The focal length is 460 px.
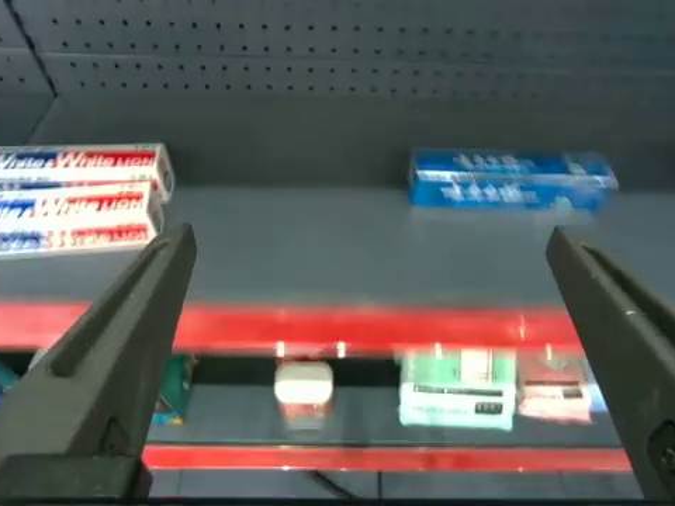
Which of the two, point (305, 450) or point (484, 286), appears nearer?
point (484, 286)

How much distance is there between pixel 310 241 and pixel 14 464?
0.36 m

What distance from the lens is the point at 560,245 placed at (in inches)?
4.81

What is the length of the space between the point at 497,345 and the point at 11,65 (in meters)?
0.62

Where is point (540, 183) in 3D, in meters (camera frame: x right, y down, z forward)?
(0.186, -0.063, 0.425)

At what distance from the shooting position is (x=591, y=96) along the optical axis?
0.58 m

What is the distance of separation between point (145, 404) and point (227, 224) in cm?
34.7

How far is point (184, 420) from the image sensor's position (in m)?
0.72

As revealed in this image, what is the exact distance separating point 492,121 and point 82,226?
1.482 ft

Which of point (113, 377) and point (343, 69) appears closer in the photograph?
point (113, 377)

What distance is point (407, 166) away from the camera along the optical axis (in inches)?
19.42

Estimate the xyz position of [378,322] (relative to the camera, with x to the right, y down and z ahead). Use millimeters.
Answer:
(34, 58, 380)

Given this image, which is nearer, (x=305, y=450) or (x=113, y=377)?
(x=113, y=377)

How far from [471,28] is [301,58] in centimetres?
19.5

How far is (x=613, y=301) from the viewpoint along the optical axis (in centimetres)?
9.8

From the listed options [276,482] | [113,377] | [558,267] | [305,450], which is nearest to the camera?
[113,377]

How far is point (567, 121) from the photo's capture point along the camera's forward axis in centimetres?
55.8

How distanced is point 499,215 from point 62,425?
42.8 cm

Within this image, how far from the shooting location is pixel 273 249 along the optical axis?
0.41 metres

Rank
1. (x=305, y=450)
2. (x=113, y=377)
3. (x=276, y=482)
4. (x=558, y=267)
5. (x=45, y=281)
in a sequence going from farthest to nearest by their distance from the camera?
(x=276, y=482)
(x=305, y=450)
(x=45, y=281)
(x=558, y=267)
(x=113, y=377)

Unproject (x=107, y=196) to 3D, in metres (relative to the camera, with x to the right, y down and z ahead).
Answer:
(-0.197, -0.048, 0.400)

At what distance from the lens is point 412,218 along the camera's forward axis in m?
0.44

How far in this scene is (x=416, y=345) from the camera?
397 millimetres
